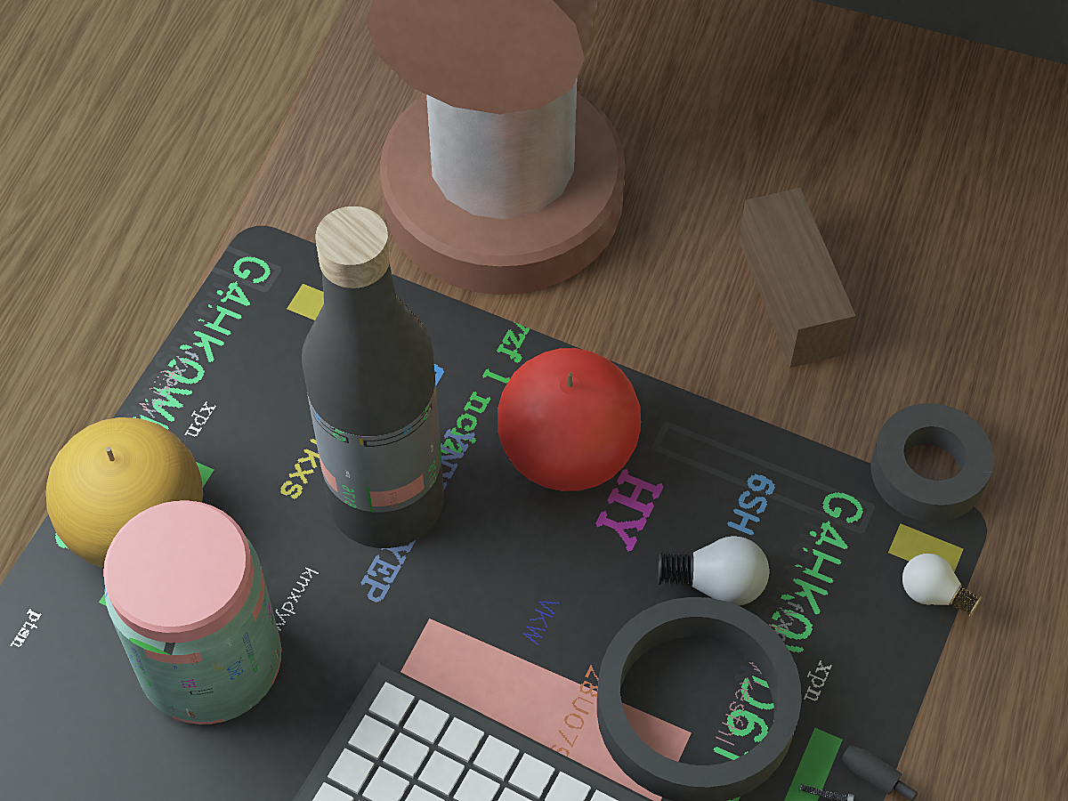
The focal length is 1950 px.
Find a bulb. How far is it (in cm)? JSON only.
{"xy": [936, 584], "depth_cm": 96.1}
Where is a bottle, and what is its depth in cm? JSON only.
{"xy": [371, 390], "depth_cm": 87.0}
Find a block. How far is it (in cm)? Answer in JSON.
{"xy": [796, 278], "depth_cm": 103.6}
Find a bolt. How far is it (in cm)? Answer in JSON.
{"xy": [826, 794], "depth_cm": 92.5}
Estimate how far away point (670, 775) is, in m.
0.909
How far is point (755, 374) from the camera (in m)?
1.050
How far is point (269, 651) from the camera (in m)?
0.927
